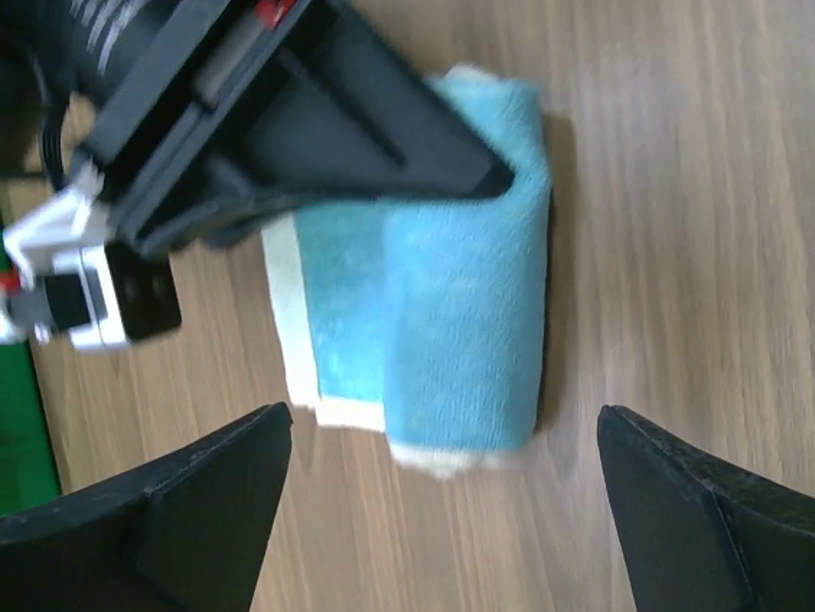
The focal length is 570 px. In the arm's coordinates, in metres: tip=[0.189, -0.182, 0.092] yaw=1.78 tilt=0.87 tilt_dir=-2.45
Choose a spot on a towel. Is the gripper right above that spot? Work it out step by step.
Towel: at (408, 305)
Spot straight below the gripper: (518, 382)
Error right in the picture ≈ -0.034 m
Error up in the picture ≈ 0.026 m
Picture right, in the arm's axes = (cos(yaw), sin(yaw)) = (cos(1.78), sin(1.78)) = (-0.208, 0.978)
Picture up, in the arm's axes = (-sin(yaw), cos(yaw)) = (-0.978, -0.208)
Move = error right · picture right + error up · picture up = -0.034 · (-0.208, 0.978) + 0.026 · (-0.978, -0.208) = (-0.018, -0.039) m
Goal = tip + move = (0.189, -0.182) + (-0.018, -0.039) = (0.171, -0.221) m
Distance to move = √((-0.018)² + (-0.039)²) = 0.043 m
Lined up (within 0.02 m)? 0.043 ≥ 0.02, so no
